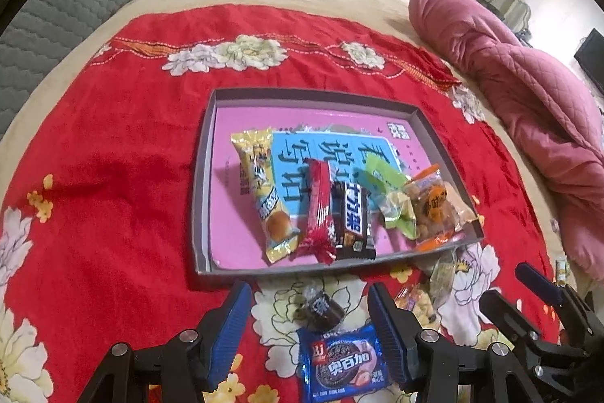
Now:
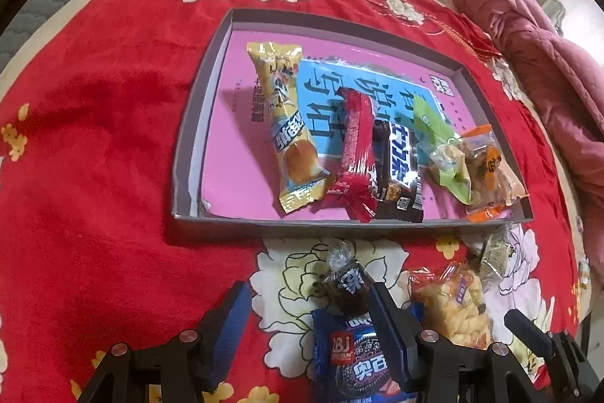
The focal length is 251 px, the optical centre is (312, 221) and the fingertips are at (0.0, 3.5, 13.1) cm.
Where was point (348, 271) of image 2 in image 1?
[316, 299]
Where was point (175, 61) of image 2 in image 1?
[175, 142]
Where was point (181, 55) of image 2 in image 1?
[178, 136]
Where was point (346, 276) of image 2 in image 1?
[315, 303]
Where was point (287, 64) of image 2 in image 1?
[262, 151]
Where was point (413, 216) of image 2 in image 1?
[367, 254]
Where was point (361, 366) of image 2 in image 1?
[334, 365]
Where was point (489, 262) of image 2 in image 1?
[436, 281]
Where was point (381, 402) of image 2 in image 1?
[353, 392]
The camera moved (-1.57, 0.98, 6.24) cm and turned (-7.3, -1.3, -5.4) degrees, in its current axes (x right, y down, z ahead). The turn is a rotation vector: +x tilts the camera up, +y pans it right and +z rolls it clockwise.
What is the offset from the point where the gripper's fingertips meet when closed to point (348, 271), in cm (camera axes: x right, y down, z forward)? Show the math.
Same point in image 1: (316, 299)
Lens distortion: small
Corrected for the turn = (316, 299) rotated by (7.3, 1.3, 5.4) degrees = (316, 265)
Parallax in x = 316 − 348 = -32 px
Pixels from centre = 316 − 312 = 4 px
Depth = (focal length × move right − pixels from centre × move ahead) / parallax = (251 × (-1.57) − 4 × 6.24) / (-32) = (-394.07 − 24.96) / (-32) = -419.03 / (-32) = 13.1 cm
Right of the camera = (x − centre x) × depth / focal length = (348 − 312) × 13.1 / 251 = 1.9 cm
Down from the camera = (y − centre y) × depth / focal length = (271 − 221) × 13.1 / 251 = 2.6 cm
Offset = (right, down, depth) − fingertips = (1.9, 2.6, 13.1) − (0.0, 3.5, 13.1) = (1.9, -0.9, 0.0) cm
Would the fingertips close on that exact spot? yes
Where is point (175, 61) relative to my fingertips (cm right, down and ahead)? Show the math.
Same point in image 1: (175, 142)
Lens distortion: too large to triangulate
Estimated depth ≈ 15.8 cm
Right of the camera ≈ -11.6 cm
Down from the camera ≈ -13.6 cm
Offset = (right, down, depth) − fingertips = (-11.6, -13.6, 15.8) − (0.0, 3.5, 13.1) = (-11.6, -17.1, 2.7) cm
Would the fingertips close on that exact spot? no
